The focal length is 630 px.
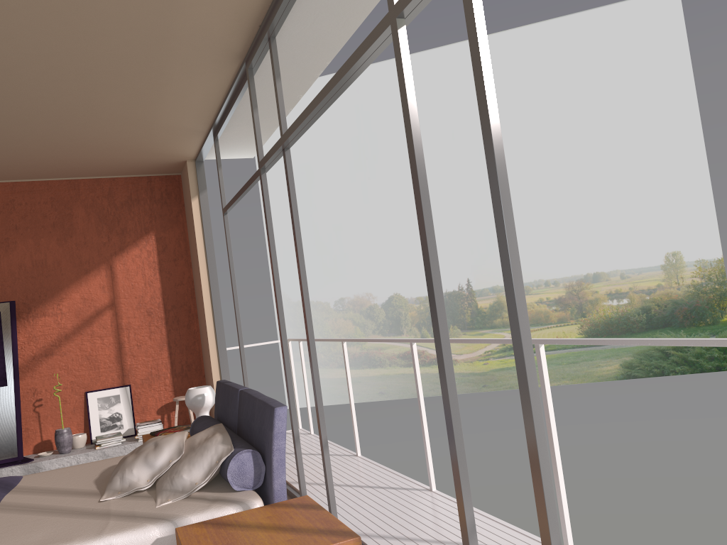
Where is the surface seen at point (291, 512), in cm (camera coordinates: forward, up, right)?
(253, -97, -29)

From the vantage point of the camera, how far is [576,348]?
21.7 metres

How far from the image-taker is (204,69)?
176 inches

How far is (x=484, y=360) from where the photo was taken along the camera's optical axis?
74.1 ft

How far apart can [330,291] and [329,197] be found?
3.63 metres

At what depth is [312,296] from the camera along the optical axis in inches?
967

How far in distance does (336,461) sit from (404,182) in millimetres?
18972

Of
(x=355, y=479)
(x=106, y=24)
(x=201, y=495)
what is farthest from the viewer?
(x=355, y=479)

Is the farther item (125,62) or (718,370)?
(718,370)

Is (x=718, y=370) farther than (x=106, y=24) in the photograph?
Yes

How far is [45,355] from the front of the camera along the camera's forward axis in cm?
666

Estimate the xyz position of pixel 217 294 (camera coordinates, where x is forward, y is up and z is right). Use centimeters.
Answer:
(679, -23, -157)

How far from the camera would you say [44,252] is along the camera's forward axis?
6746mm

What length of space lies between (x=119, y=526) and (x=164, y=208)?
513cm

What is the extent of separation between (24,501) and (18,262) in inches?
159

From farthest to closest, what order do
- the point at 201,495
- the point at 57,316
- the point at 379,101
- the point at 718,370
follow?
the point at 379,101 > the point at 718,370 > the point at 57,316 > the point at 201,495

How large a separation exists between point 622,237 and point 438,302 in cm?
2087

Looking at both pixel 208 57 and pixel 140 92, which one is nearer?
pixel 208 57

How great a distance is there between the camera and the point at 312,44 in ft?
14.1

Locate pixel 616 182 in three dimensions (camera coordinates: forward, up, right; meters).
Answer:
(21.33, 3.04, 8.57)

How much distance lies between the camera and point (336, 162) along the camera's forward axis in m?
24.3

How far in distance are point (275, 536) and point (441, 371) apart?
85cm

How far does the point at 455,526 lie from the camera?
136 inches
